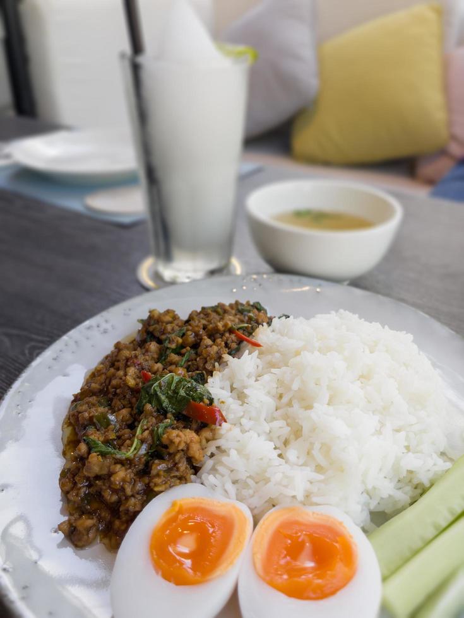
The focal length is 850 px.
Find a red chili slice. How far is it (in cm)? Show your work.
Position in the image: (204, 413)
Opposite edges: (185, 408), (226, 420)
Apparent size = √((226 - 185)² + (420 - 408)²) = 43 px
Real size ≈ 2.3 cm
Distance = focal length · real size / apparent size = 850 · 2.3 / 43 = 45.5 cm
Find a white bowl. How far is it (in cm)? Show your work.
Position in the image: (323, 243)
Opposite edges: (250, 224), (395, 231)
Apparent size = √((395 - 250)² + (231 - 224)²) = 145 px
Real size ≈ 10.2 cm
Distance = focal length · real size / apparent size = 850 · 10.2 / 145 = 59.8 cm
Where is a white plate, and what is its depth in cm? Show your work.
Position in the image: (79, 156)
Opposite edges: (9, 151), (134, 157)
Apparent size = √((134 - 9)² + (157 - 151)²) = 125 px
Real size ≈ 12.2 cm
Distance = focal length · real size / apparent size = 850 · 12.2 / 125 = 83.0 cm
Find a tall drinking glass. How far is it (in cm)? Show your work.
Position in the image: (188, 159)
Opposite edges: (182, 64), (194, 278)
Apparent size = √((194 - 182)² + (278 - 64)²) = 214 px
Real size ≈ 14.9 cm
Distance = focal length · real size / apparent size = 850 · 14.9 / 214 = 59.2 cm
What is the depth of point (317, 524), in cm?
42.8
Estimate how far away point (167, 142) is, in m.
0.581
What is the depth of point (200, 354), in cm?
50.6
